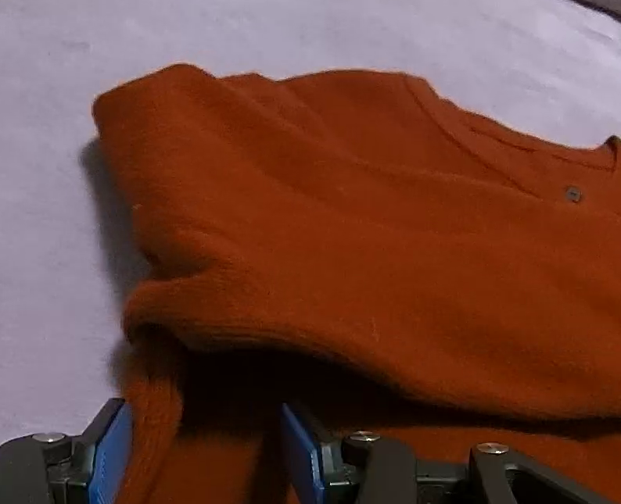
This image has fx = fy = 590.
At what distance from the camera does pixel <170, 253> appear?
15.8 centimeters.

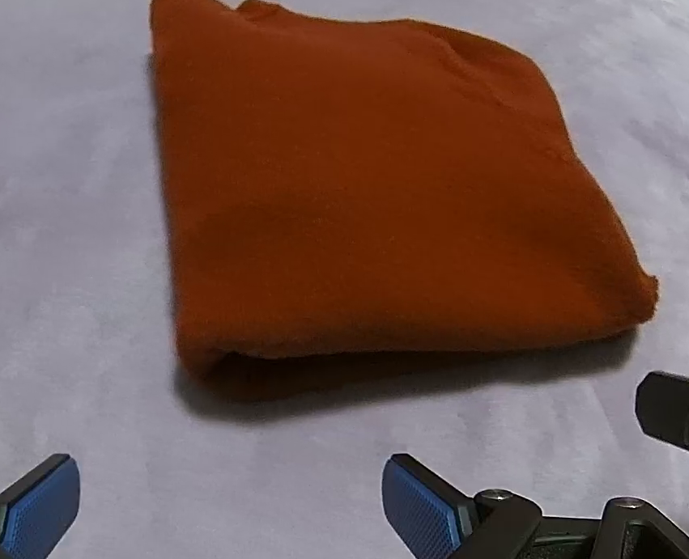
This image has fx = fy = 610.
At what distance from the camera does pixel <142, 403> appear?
23.3 centimeters.

